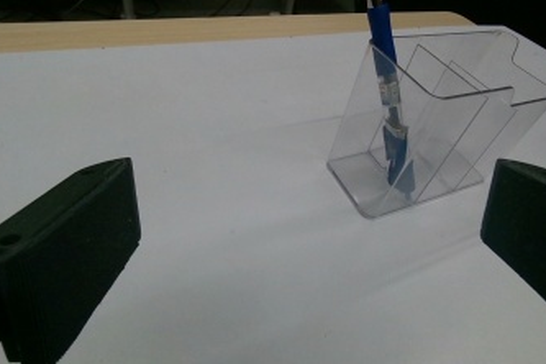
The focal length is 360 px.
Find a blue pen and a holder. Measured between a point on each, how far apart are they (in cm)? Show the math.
Blue pen: at (377, 12), depth: about 19.3 cm
Holder: at (474, 99), depth: about 18.6 cm
Offset in the image plane: about 6.9 cm
Depth offset = 19.3 - 18.6 = 0.7 cm
Straight-line distance = sqrt(offset in the image plane^2 + depth offset^2) = sqrt(6.9^2 + 0.7^2) = 6.9 cm
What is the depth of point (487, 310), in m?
0.212
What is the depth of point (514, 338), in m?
0.202
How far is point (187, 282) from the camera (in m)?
0.193
